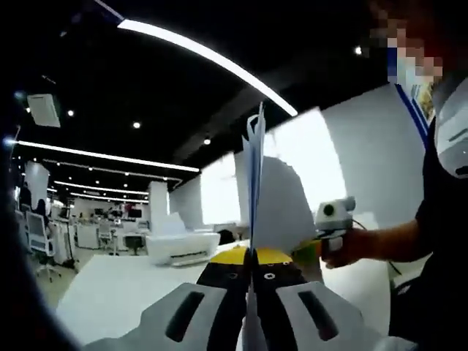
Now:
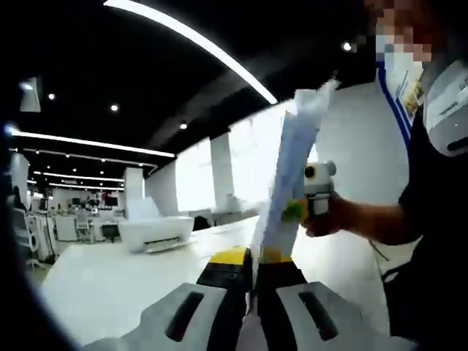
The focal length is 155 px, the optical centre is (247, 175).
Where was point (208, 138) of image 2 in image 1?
[231, 153]
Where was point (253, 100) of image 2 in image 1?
[273, 114]
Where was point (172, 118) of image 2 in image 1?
[195, 133]
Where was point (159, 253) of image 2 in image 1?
[185, 267]
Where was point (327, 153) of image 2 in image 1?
[349, 163]
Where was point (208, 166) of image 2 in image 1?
[232, 180]
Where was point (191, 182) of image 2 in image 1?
[216, 196]
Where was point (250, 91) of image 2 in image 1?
[270, 104]
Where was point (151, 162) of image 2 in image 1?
[175, 176]
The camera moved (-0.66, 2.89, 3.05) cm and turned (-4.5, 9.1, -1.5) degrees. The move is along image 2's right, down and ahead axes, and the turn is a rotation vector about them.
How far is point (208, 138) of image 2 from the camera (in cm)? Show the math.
In image 1: (231, 153)
Lens distortion: small
Corrected for the turn = (231, 153) rotated by (4.5, -9.1, 1.5) degrees = (206, 139)
Parallax in x = 206 - 208 = -2 px, too small to triangulate
Estimated depth: about 394.2 cm
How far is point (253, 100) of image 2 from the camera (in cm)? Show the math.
In image 1: (273, 114)
Lens distortion: too large to triangulate
Estimated depth: about 304.4 cm
